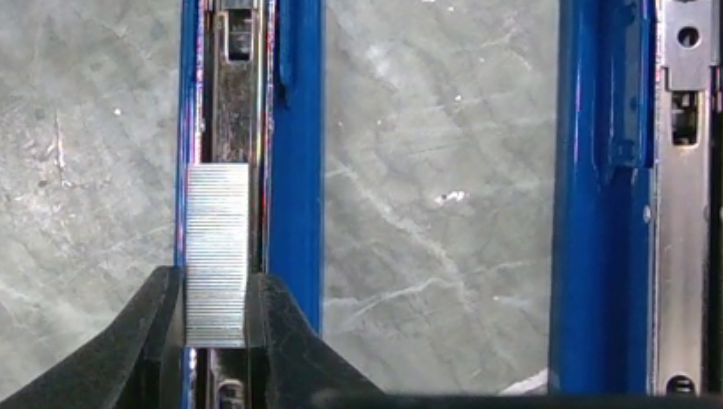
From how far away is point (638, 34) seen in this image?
157 mm

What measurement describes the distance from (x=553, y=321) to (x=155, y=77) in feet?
0.364

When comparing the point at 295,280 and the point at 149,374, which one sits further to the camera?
the point at 295,280

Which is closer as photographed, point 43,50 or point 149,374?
point 149,374

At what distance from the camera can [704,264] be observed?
0.532 feet

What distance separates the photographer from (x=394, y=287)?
188 mm

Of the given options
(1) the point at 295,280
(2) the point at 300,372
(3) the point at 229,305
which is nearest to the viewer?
(2) the point at 300,372

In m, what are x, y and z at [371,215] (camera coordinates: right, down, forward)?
(0.002, 0.002, 0.186)

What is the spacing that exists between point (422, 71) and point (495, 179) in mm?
30

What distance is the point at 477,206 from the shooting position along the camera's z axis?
0.610ft

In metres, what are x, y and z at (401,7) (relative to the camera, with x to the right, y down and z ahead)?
(0.009, -0.046, 0.181)

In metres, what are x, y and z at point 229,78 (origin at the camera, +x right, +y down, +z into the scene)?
(-0.028, -0.027, 0.160)

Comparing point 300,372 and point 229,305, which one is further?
point 229,305

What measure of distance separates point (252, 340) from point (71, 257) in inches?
3.91

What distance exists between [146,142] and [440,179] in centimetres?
7.1

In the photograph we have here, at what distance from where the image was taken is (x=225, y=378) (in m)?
0.153

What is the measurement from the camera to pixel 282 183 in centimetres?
17.4

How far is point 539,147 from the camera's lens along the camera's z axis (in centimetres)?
18.5

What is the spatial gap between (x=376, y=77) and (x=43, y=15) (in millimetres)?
83

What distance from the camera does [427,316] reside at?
188 millimetres

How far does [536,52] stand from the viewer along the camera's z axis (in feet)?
0.600

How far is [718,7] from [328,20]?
0.080 m

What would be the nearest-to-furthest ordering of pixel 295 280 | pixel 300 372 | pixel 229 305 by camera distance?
pixel 300 372
pixel 229 305
pixel 295 280
